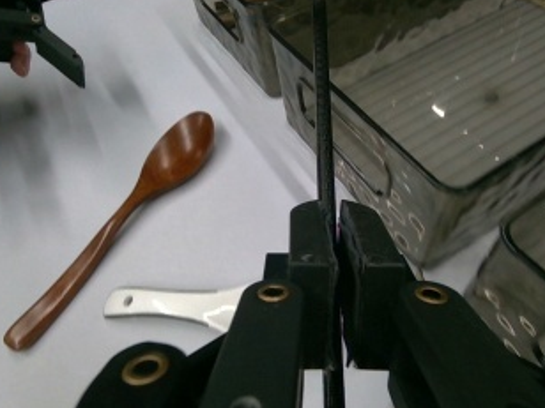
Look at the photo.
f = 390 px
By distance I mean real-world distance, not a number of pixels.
A straight line from point (393, 177) to point (236, 253) would be 10.4 cm long.
Between point (23, 364) and point (41, 78), the one lying at greater depth is point (41, 78).
The 3D distance between point (73, 283) and point (41, 78) comes to 24.0 cm.
Point (393, 177) appears at a camera distance of 17.5 cm.
Checking point (73, 283) against point (15, 57), the farther from the camera turns out to be point (15, 57).
From the viewpoint of this photo, point (236, 253) is 23.1 cm away.
The camera depth at point (514, 262) is 13.1 cm.
